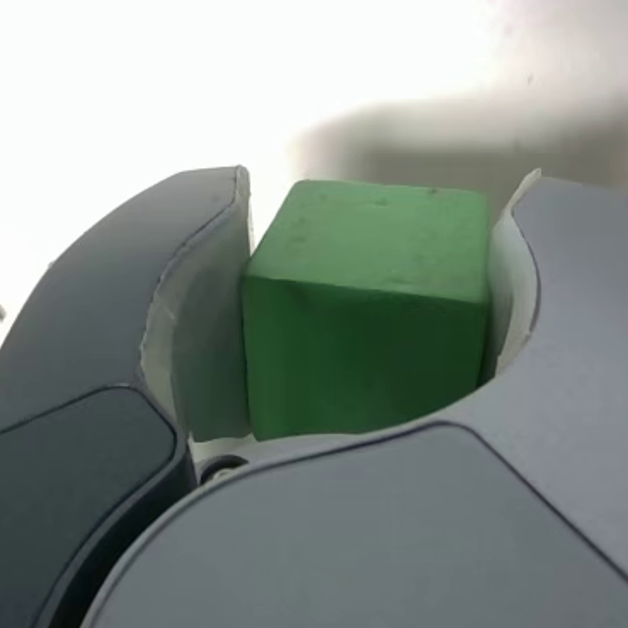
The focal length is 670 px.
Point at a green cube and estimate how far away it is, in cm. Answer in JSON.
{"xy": [371, 305], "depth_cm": 10.5}
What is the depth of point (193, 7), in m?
0.19
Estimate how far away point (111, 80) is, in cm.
20.6
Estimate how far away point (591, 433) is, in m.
0.06
